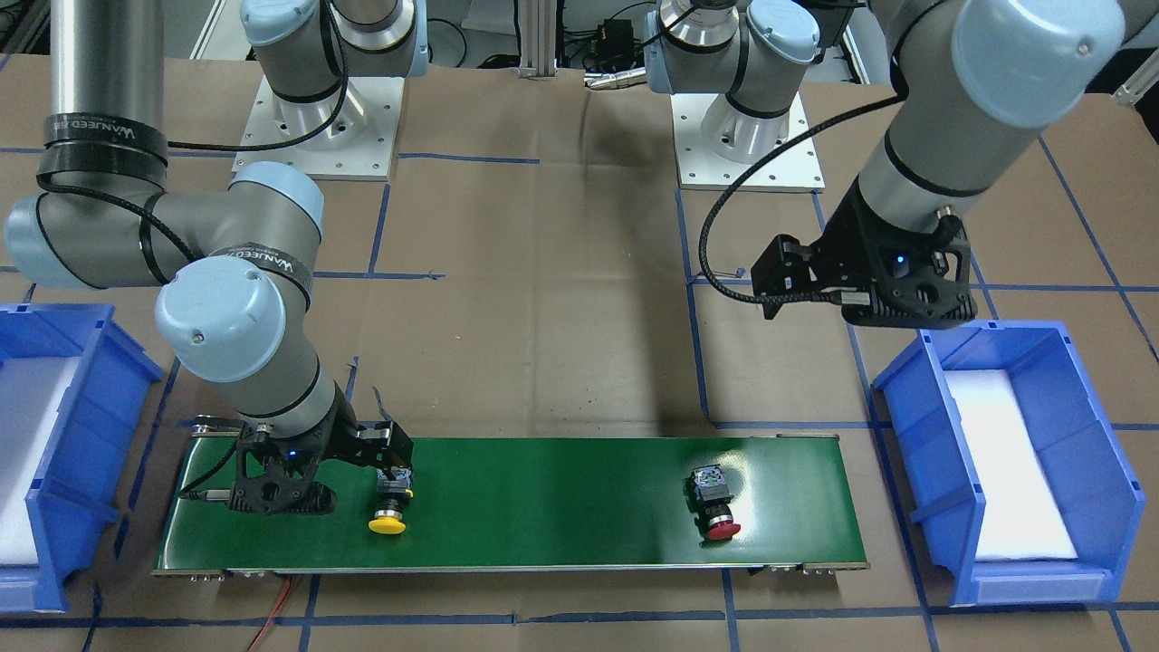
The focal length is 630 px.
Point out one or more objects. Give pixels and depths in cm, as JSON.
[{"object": "red black wire pair", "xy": [289, 580], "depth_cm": 73.3}, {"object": "aluminium frame post", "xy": [538, 19], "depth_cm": 109.0}]
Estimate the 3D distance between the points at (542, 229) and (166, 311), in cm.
66.4
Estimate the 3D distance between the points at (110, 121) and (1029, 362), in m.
1.05
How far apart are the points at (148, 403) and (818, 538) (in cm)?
86.5
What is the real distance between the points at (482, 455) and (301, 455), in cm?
26.0
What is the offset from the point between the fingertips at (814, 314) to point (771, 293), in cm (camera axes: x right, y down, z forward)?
-5.4, -1.7, -4.4
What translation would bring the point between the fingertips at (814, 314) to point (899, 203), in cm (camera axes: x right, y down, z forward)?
-1.2, -6.9, -18.5
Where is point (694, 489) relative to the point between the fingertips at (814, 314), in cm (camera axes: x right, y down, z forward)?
-9.0, 20.2, 14.1
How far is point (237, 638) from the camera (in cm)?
71.2
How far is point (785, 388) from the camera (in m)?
0.90
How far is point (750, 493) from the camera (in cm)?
75.2
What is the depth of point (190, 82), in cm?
115.3
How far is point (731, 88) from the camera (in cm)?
97.3
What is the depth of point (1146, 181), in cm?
115.1
